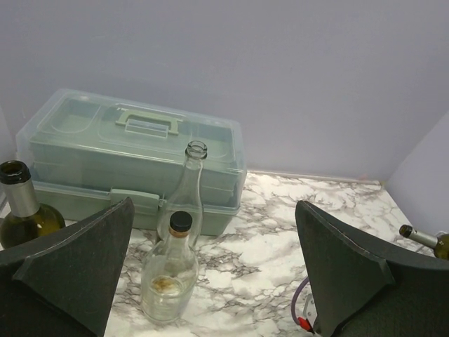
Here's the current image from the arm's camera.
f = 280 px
Euclidean distance to the dark wine bottle at (30, 220) from fingertips	306 mm
